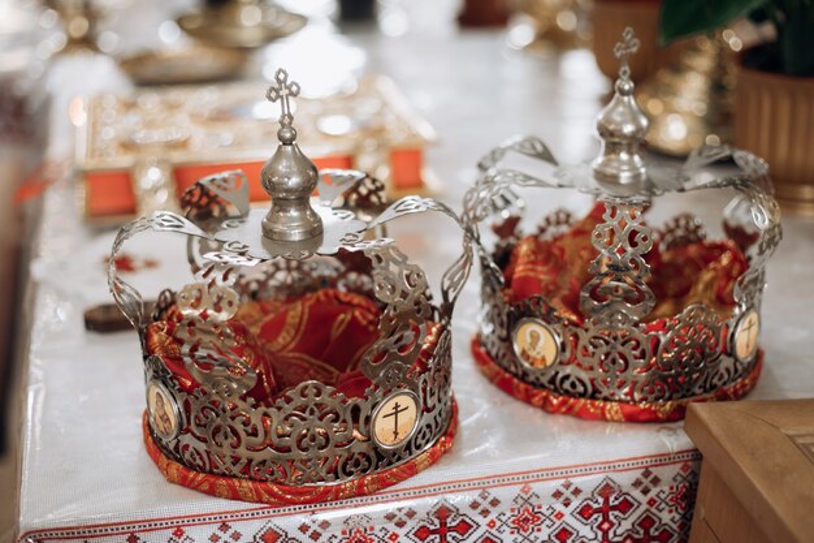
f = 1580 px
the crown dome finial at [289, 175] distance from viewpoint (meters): 0.926
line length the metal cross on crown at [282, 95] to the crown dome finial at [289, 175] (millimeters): 49
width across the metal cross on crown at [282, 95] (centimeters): 1.9
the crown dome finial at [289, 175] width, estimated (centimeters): 3.4
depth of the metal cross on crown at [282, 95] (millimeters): 937
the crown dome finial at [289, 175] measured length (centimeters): 10.1
